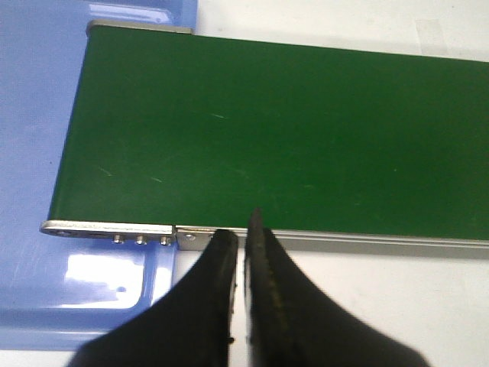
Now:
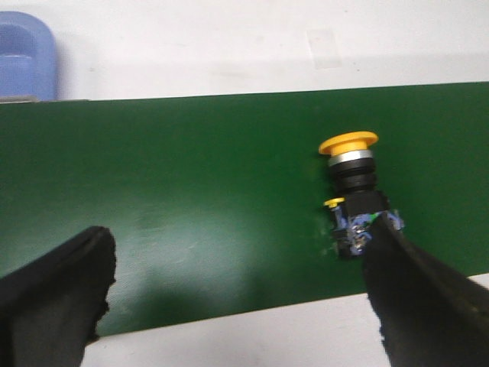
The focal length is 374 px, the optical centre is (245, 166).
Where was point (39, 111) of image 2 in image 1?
[196, 41]
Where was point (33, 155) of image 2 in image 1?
[189, 75]
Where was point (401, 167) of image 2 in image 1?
out of view
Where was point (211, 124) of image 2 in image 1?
[340, 71]
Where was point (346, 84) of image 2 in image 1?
hidden
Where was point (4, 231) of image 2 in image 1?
[163, 130]
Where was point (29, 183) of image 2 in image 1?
[185, 96]
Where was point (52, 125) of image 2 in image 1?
[206, 53]
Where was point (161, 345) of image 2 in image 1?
hidden
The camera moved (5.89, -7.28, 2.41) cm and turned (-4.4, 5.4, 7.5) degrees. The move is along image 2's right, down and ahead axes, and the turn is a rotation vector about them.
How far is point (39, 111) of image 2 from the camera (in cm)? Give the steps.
Match in image 1: (196, 41)
Lens distortion: small
With the camera's turn undone = (196, 41) rotated by (4.4, -5.4, -7.5) degrees = (139, 16)
Parallax in x = 139 − 39 = 100 px
Pixels from centre = 139 − 245 = -106 px
Depth = (focal length × move right − pixels from centre × move ahead) ÷ parallax = (374 × 5.89 − (-106) × 2.41) ÷ 100 = (2202.86 − (-255.46)) ÷ 100 = 2458.32 ÷ 100 = 24.6 cm
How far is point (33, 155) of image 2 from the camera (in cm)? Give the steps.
Match in image 1: (189, 75)
Lens distortion: small
With the camera's turn undone = (189, 75) rotated by (4.4, -5.4, -7.5) degrees = (137, 53)
Parallax in x = 137 − 33 = 104 px
Pixels from centre = 137 − 245 = -108 px
Depth = (focal length × move right − pixels from centre × move ahead) ÷ parallax = (374 × 5.89 − (-108) × 2.41) ÷ 104 = (2202.86 − (-260.28)) ÷ 104 = 2463.14 ÷ 104 = 23.7 cm
